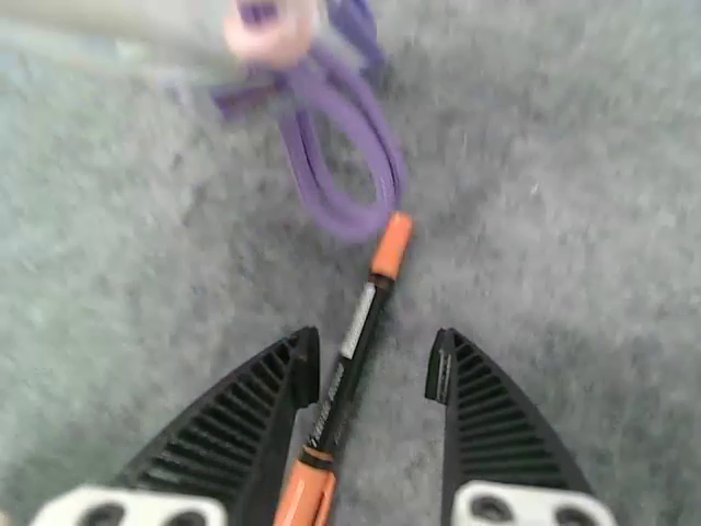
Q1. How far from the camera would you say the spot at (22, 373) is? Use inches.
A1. 8.5 inches

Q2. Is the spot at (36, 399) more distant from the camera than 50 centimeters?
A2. no

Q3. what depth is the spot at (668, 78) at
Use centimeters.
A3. 20.7 centimeters

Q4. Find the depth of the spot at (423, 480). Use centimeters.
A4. 17.1 centimeters

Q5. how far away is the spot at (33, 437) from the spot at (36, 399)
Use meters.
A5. 0.016 meters

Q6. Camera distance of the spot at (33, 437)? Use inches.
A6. 8.1 inches

